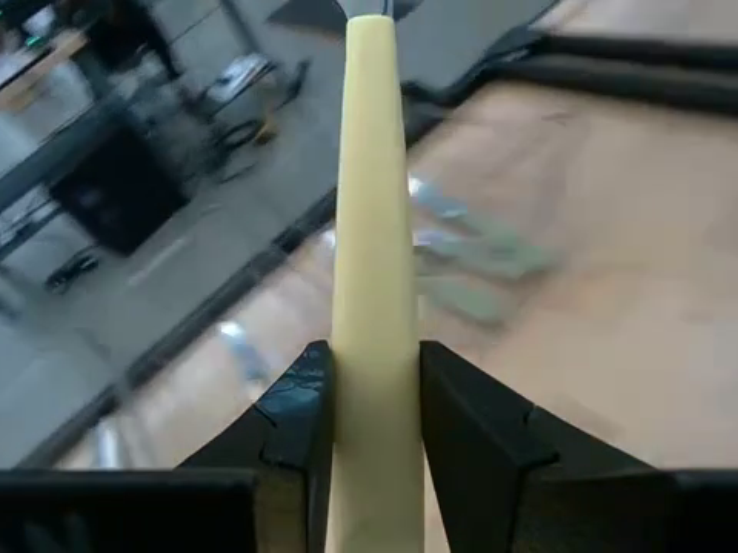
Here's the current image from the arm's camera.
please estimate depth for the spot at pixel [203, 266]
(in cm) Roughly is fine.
51
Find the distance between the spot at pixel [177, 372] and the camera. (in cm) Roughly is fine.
49
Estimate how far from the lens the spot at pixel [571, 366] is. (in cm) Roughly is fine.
36
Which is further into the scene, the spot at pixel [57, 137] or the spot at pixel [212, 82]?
spot at pixel [212, 82]
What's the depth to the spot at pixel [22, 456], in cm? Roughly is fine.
47
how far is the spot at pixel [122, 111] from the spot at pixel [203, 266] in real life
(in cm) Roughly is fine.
215
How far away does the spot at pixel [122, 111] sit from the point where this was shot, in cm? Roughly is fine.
225
